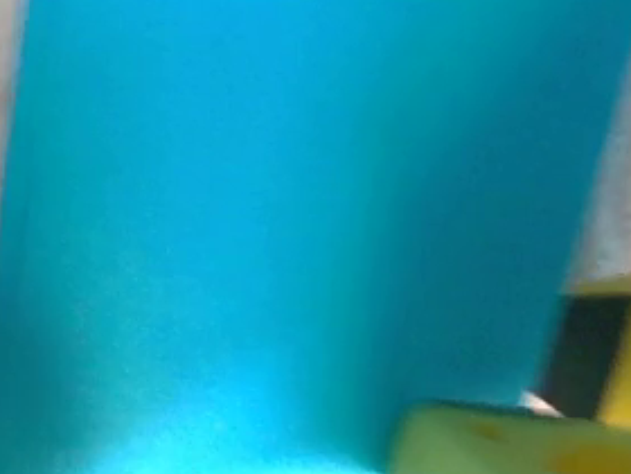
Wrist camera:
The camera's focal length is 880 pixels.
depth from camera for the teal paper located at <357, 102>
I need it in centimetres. Close to 11.1 centimetres.
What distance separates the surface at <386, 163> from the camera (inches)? Looks like 4.7 inches.
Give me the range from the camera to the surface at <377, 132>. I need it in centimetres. Estimated at 11.6 centimetres.
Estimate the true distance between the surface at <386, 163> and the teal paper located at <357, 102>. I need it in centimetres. roughly 1.1 centimetres
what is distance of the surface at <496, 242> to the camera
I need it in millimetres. 139 millimetres, roughly.
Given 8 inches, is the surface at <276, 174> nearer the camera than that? Yes.
